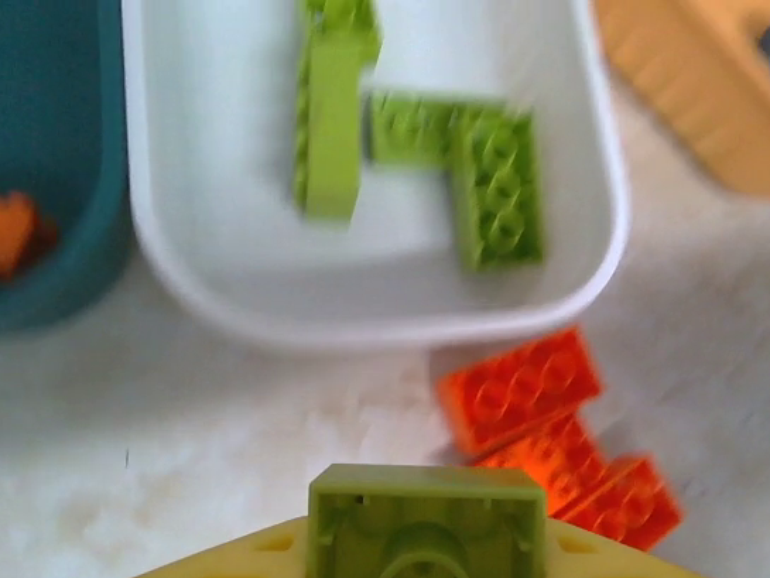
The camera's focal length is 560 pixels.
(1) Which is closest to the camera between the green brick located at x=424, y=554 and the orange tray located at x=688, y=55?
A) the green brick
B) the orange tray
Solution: A
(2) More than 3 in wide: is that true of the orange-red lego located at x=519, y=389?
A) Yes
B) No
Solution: B
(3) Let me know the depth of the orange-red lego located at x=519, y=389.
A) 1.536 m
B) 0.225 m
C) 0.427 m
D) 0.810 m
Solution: B
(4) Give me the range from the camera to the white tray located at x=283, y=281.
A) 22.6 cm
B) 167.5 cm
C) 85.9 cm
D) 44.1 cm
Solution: A
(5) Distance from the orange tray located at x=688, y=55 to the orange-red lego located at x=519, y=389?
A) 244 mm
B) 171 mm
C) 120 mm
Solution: B
